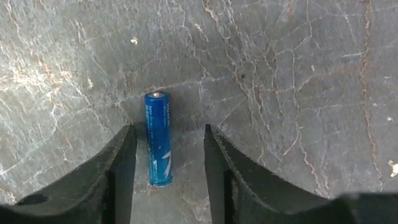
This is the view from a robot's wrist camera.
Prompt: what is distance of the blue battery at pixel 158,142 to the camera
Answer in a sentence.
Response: The blue battery at pixel 158,142 lies at roughly 14.7 cm from the camera.

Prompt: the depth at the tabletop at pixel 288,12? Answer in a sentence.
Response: The image puts the tabletop at pixel 288,12 at a depth of 14.7 cm.

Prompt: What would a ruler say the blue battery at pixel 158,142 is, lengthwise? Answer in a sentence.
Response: At full length, the blue battery at pixel 158,142 measures close to 4.3 cm.

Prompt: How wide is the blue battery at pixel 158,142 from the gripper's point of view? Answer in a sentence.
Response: Width-wise, the blue battery at pixel 158,142 comes in at 1.0 cm.

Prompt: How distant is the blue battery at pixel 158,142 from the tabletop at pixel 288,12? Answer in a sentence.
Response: The straight-line distance between the tabletop at pixel 288,12 and the blue battery at pixel 158,142 is 8.0 cm.

